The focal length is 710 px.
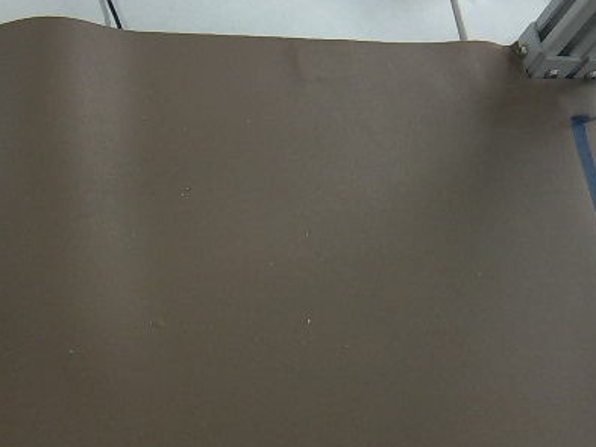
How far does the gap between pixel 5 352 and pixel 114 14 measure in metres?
0.34

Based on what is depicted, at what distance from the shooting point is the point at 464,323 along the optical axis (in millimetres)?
427

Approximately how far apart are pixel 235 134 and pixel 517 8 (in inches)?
15.68

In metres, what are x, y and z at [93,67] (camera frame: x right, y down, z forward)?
(-0.128, -0.097, 0.439)

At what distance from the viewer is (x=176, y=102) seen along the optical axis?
0.45m

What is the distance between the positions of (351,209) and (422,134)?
0.267 ft

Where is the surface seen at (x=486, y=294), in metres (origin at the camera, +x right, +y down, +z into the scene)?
(0.115, 0.044, 0.438)

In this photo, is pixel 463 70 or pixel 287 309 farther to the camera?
pixel 463 70

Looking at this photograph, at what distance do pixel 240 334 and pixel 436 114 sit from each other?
211mm

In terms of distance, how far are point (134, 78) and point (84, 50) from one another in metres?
0.04

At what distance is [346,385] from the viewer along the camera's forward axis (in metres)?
0.39

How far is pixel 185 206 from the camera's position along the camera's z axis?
416 millimetres

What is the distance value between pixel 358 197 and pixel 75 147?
0.577 feet

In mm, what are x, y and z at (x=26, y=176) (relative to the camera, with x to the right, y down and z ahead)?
(-156, -27, 401)

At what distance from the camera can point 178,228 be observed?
16.12 inches

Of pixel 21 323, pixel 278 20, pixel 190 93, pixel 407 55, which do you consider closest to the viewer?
pixel 21 323

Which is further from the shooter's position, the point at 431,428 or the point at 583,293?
the point at 583,293

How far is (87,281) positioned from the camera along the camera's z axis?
1.256 ft

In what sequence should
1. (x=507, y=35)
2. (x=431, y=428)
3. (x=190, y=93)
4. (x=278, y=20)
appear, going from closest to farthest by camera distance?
1. (x=431, y=428)
2. (x=190, y=93)
3. (x=278, y=20)
4. (x=507, y=35)

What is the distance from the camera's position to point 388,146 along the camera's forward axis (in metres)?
0.47

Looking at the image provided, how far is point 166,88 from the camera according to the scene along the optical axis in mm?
447

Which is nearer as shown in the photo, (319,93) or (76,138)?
(76,138)

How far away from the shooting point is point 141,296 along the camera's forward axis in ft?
1.27
